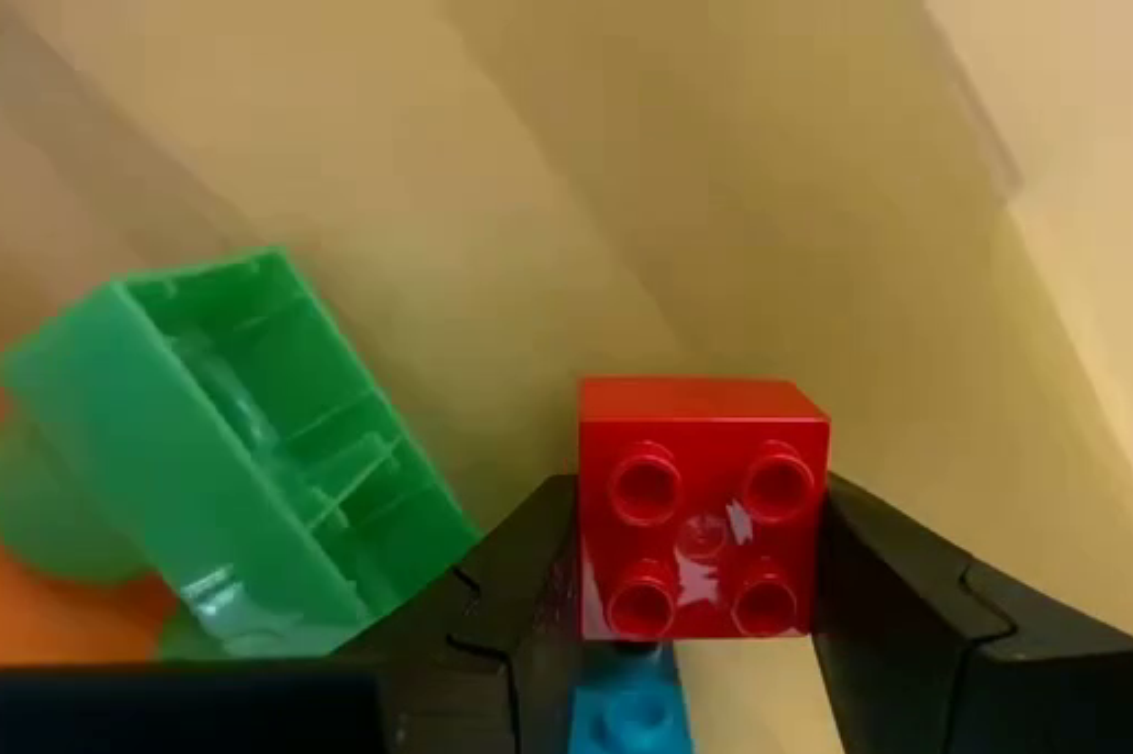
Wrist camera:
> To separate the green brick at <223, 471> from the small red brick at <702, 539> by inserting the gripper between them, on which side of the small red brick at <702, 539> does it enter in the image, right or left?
left
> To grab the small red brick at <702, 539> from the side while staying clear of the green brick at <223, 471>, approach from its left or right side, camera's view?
right
